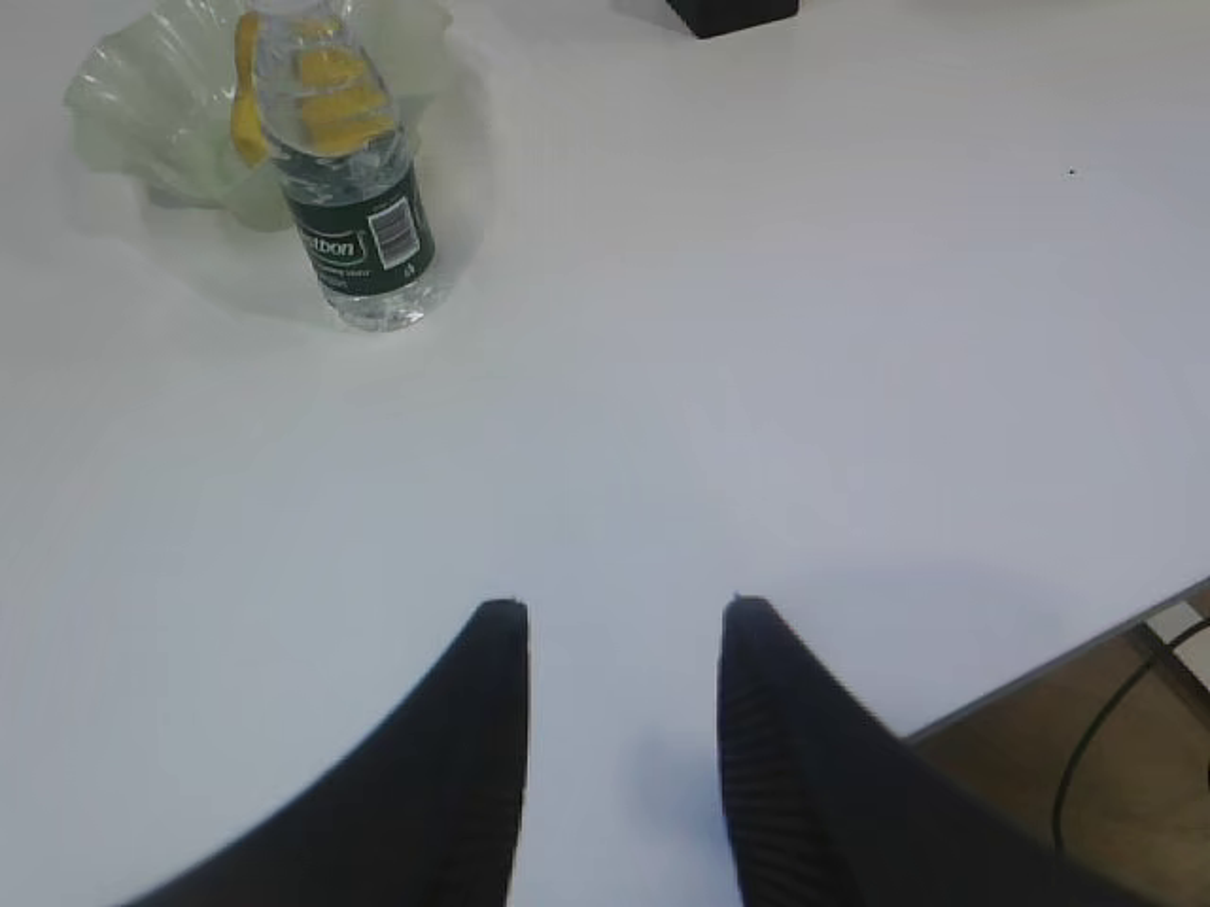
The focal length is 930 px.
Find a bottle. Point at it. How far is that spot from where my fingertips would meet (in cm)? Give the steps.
Where the fingertips would meet: at (623, 667), depth ~ 12.0 cm
Bottle: at (329, 114), depth ~ 37.3 cm
Ahead = object depth - fingertip depth = 37.3 - 12.0 = 25.3 cm
Right of the fingertips ~ -11.2 cm
Down from the fingertips ~ -15.5 cm
Straight-line distance = sqrt(ahead**2 + right**2 + down**2) = sqrt(25.3**2 + (-11.2)**2 + (-15.5)**2) = 31.7 cm
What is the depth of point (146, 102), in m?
0.550
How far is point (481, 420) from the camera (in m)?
0.426
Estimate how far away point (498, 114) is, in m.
0.574
